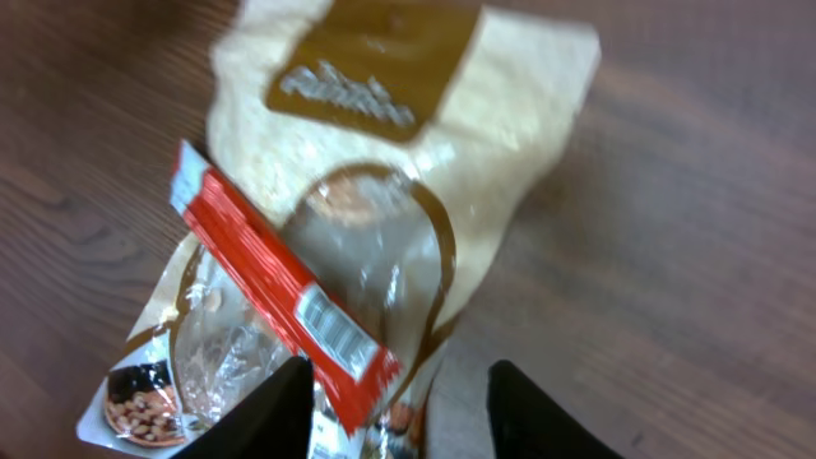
What's the minimum gripper opening that fits around the barcode seen at column 344, row 342?
0.013 m
